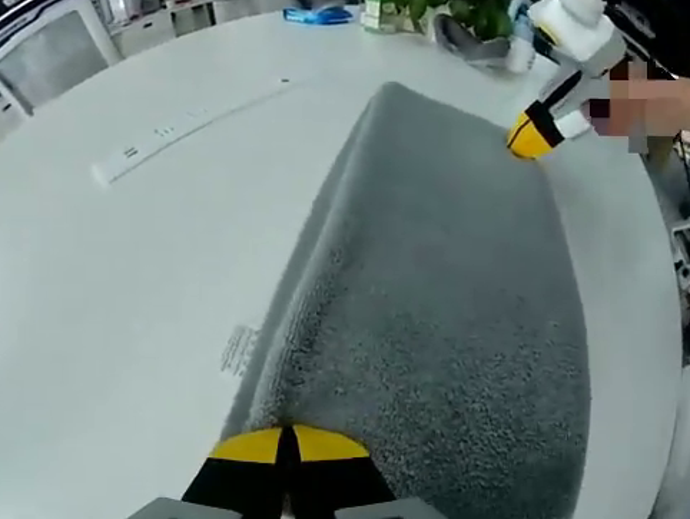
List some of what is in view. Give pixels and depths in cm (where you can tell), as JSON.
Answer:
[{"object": "round white table", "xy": [83, 329], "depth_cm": 12.7}, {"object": "bottle", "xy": [520, 35]}, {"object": "grey towel", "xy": [441, 300], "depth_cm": 14.5}, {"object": "white power strip", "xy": [183, 128], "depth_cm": 25.1}, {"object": "small white label", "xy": [238, 347], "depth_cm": 13.5}]

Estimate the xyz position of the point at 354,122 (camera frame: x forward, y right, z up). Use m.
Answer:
(0.264, 0.012, 0.128)

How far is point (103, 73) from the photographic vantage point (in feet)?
1.462

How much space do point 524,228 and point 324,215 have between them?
5.58 inches

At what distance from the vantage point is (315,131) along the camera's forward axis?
25.0 cm

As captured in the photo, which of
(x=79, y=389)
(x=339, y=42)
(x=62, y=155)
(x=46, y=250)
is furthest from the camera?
(x=339, y=42)

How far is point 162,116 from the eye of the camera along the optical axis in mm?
270

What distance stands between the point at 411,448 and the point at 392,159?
0.178 metres

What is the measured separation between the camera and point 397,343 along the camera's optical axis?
13.0cm

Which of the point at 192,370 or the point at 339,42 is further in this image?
the point at 339,42

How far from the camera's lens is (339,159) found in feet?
0.732

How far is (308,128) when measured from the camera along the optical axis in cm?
25.2

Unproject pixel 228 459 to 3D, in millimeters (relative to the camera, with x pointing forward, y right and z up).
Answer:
(73, -34, -61)

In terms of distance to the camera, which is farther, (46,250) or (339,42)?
(339,42)

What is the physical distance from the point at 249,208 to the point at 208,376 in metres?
0.109

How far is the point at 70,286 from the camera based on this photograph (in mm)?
142

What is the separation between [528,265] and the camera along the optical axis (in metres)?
0.170

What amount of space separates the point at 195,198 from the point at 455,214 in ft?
0.574
